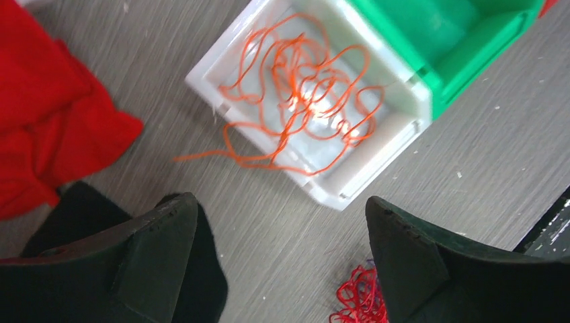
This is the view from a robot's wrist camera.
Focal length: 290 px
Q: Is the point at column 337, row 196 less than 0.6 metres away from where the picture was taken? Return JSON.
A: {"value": true}
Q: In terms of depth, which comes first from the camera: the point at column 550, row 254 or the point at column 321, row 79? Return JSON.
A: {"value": "point at column 321, row 79"}
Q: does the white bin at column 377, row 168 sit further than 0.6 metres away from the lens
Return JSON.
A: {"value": false}
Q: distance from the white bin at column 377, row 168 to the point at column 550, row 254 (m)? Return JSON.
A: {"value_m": 0.261}
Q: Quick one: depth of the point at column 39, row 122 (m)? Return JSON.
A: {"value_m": 0.276}
